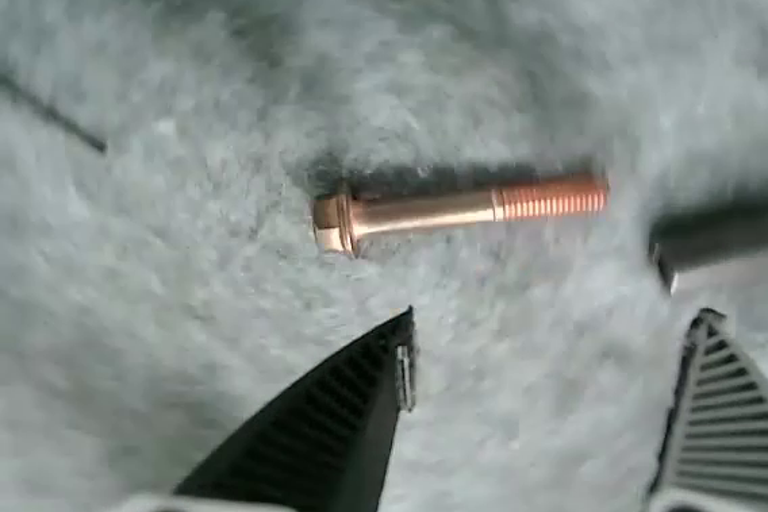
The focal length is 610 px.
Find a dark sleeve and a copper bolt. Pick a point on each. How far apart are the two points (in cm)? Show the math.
Dark sleeve: at (724, 237), depth ≈ 15.2 cm
Copper bolt: at (460, 206), depth ≈ 16.1 cm
Gap across the image ≈ 6.5 cm
Depth gap = 16.1 − 15.2 = 0.9 cm
Straight-line distance = √(gap across the image² + depth gap²) = √(6.5² + 0.9²) = 6.6 cm
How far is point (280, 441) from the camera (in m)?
0.094
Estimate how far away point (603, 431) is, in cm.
19.3
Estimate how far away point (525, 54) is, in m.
0.147
